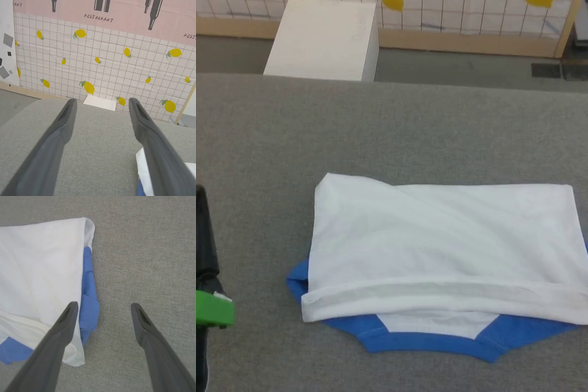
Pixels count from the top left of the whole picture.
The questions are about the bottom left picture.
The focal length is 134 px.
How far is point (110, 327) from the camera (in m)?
0.156
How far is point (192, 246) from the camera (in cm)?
15.2
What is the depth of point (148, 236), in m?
0.167
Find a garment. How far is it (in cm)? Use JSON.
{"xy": [7, 275], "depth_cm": 18.0}
